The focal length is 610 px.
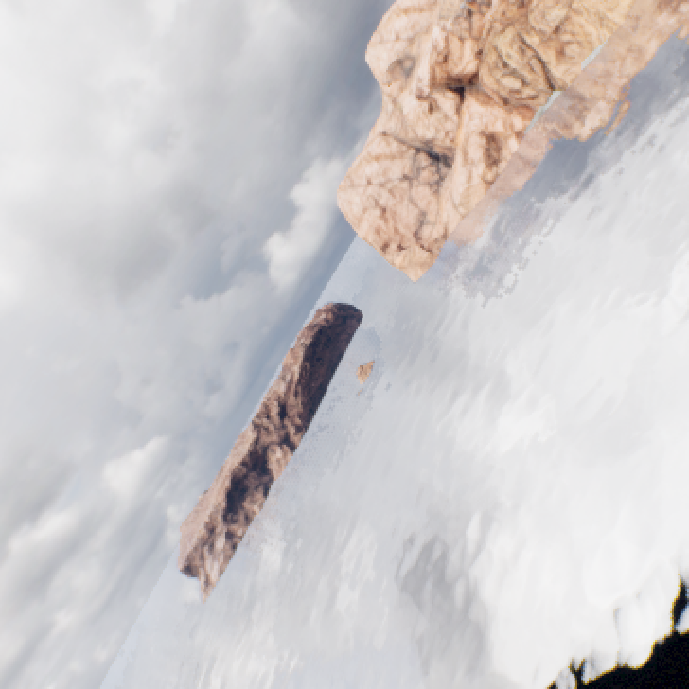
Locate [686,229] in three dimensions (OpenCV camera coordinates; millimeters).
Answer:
(29411, -9894, 50473)

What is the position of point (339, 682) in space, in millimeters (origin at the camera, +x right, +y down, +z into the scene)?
(-266, 36959, 68016)

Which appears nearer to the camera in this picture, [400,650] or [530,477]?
[530,477]

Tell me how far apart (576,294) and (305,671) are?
57.8 metres

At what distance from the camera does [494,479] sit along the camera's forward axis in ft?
194

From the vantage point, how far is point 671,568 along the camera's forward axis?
34.6 meters

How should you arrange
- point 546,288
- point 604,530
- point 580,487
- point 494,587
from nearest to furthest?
point 604,530 < point 580,487 < point 494,587 < point 546,288

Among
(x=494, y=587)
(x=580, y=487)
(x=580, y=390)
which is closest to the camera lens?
(x=580, y=487)

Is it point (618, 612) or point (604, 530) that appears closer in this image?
point (618, 612)

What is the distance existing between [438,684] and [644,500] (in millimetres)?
23880

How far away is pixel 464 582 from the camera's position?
5462 cm

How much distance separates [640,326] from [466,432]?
26.8 m

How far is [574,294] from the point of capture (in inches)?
2515

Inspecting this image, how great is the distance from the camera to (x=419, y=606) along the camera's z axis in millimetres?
60138

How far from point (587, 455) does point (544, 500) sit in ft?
17.9

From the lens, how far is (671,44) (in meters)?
75.3

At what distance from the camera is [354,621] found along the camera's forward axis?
72.9 metres

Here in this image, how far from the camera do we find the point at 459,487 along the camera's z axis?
65.7 metres

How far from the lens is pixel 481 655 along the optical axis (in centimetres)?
4681

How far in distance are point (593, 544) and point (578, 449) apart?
915 cm

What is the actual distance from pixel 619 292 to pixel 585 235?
15828 millimetres

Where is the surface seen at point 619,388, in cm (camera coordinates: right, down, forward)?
(2219, 347, 4782)

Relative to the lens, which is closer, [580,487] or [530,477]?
[580,487]
